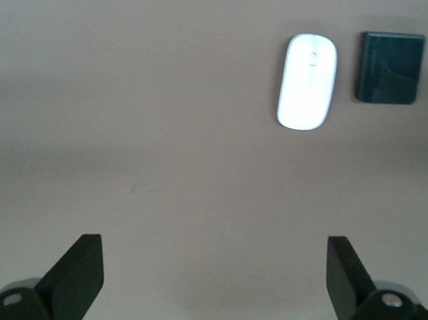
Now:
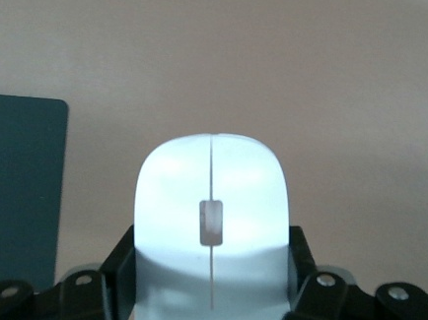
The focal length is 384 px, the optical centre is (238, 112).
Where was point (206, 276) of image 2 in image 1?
out of view
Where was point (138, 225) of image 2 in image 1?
moved
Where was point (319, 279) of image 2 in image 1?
on the gripper
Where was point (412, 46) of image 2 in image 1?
out of view
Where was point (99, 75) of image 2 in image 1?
out of view
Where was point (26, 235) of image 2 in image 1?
out of view
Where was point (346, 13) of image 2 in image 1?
out of view
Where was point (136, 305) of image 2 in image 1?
on the gripper
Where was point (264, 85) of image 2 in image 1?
out of view
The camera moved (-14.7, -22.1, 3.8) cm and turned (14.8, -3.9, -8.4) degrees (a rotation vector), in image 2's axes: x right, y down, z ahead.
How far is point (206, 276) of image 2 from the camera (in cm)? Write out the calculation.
In image 1: out of view, so can't triangulate
Depth by eye ≈ 13.5 cm
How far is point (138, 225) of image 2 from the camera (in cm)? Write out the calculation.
In image 1: it moved, so can't triangulate
Depth by eye ≈ 13.8 cm
